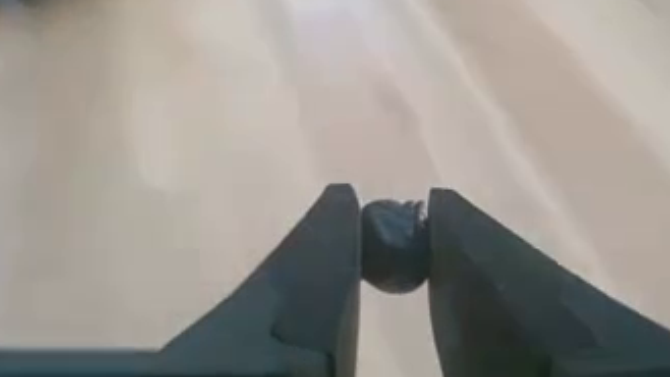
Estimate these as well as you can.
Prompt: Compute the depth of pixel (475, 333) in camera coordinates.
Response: 8.3 centimetres

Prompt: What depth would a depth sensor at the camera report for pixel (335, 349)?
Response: 6.6 centimetres

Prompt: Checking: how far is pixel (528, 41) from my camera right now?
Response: 33.7 centimetres

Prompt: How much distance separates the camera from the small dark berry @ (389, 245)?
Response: 10.1 centimetres

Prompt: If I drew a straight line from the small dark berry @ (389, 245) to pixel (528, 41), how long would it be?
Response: 26.7 centimetres

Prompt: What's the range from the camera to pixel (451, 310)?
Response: 9.4 centimetres

